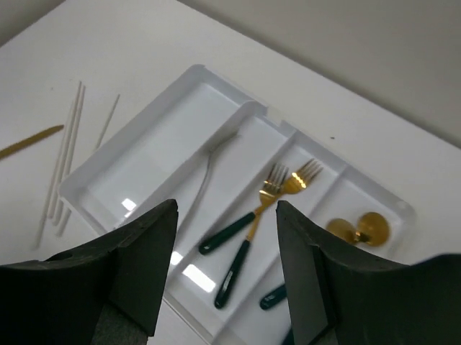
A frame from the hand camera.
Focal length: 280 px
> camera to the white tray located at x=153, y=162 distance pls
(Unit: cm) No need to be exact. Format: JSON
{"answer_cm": 40}
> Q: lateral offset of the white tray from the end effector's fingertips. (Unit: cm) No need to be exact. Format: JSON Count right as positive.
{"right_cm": -12}
